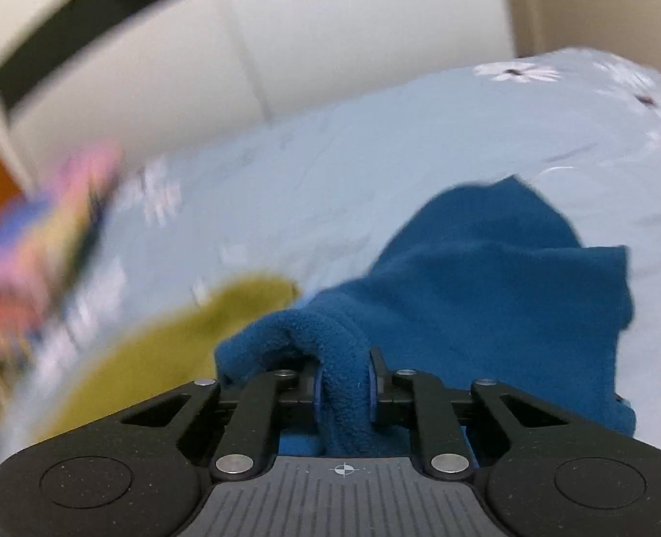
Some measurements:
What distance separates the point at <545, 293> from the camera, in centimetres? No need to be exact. 24 cm from the camera.
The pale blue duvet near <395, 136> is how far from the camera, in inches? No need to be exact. Somewhere near 25 in.
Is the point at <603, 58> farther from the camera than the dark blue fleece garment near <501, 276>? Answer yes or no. yes
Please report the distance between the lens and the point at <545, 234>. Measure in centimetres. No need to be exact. Close to 29 cm.
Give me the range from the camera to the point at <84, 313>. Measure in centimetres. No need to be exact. Approximately 53 cm.
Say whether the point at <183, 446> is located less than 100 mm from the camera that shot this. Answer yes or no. yes
